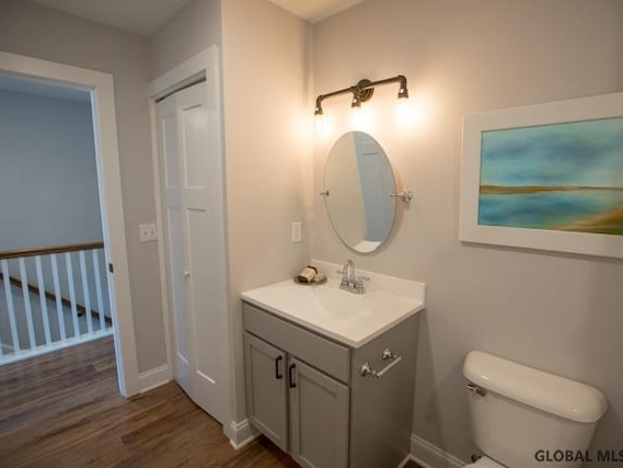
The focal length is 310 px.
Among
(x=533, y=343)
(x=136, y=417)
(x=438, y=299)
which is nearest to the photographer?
(x=533, y=343)

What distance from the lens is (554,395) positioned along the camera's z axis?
109 centimetres

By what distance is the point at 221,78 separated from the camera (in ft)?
5.15

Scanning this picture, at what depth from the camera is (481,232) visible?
1.34 meters

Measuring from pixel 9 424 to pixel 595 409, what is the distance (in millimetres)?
3127

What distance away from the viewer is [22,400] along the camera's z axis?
225 centimetres

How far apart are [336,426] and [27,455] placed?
1815 millimetres

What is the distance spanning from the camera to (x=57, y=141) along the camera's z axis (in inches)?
140

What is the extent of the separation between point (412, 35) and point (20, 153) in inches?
158

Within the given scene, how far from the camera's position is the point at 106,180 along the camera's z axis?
204 centimetres

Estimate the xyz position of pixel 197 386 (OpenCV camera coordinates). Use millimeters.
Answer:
(-768, 1033, 2112)

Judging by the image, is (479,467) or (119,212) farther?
(119,212)

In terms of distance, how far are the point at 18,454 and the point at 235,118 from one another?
88.2 inches

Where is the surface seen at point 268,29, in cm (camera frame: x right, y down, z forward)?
(-23, -114, 172)

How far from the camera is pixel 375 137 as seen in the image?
5.55 feet

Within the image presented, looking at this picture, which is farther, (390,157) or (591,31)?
(390,157)

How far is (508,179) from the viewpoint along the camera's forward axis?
4.10ft

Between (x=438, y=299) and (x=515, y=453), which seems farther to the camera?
(x=438, y=299)

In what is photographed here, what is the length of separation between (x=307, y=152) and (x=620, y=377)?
1.81 meters

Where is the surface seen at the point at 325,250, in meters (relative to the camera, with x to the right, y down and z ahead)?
(0.10, 0.11, 2.05)

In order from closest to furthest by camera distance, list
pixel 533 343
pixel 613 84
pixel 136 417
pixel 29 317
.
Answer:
pixel 613 84
pixel 533 343
pixel 136 417
pixel 29 317

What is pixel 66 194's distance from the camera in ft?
12.0

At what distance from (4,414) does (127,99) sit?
2254 millimetres
